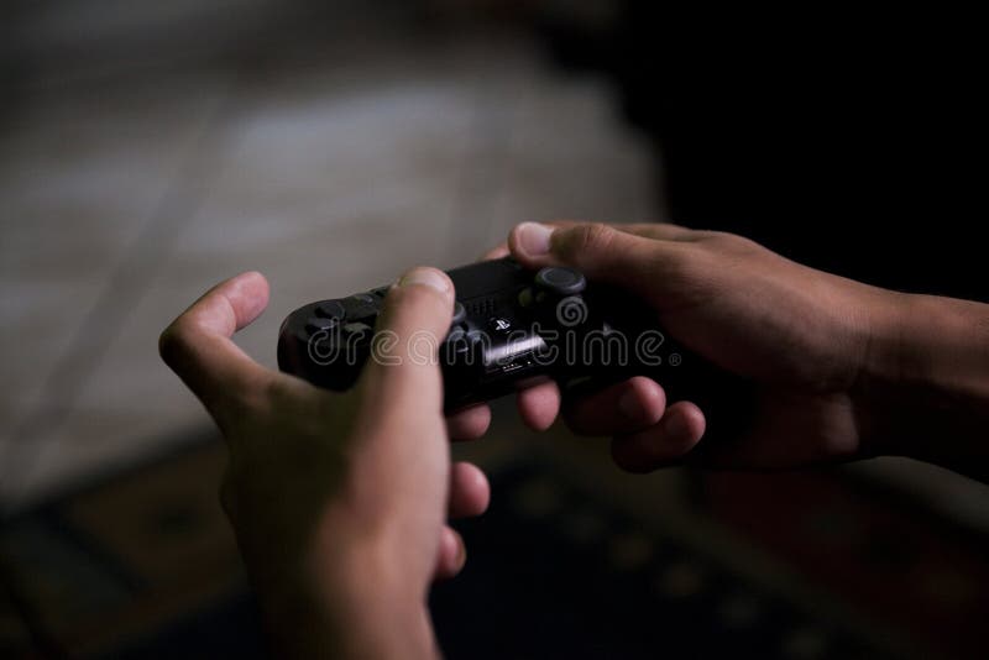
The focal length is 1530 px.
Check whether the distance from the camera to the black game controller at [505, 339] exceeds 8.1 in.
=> yes
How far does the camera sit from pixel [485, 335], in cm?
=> Pixel [485, 335] sits about 48.7 cm away.
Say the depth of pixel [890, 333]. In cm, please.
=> Estimated at 54.7 cm.
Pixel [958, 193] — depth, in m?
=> I'd estimate 0.716 m.
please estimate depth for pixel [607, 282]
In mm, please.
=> Its depth is about 526 mm.
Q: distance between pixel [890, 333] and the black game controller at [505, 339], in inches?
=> It's about 5.8 in.
